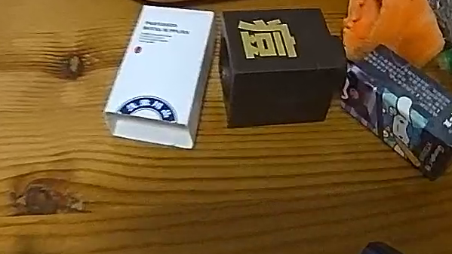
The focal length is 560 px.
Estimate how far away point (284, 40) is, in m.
0.201
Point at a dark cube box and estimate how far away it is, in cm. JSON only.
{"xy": [280, 67], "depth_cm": 19.4}
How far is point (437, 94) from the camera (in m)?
0.196
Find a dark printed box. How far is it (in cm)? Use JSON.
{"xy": [412, 108], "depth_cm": 19.2}
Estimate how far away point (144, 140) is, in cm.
21.2
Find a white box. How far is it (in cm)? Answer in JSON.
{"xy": [159, 86], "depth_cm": 21.0}
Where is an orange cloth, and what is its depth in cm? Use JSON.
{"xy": [393, 10], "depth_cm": 21.5}
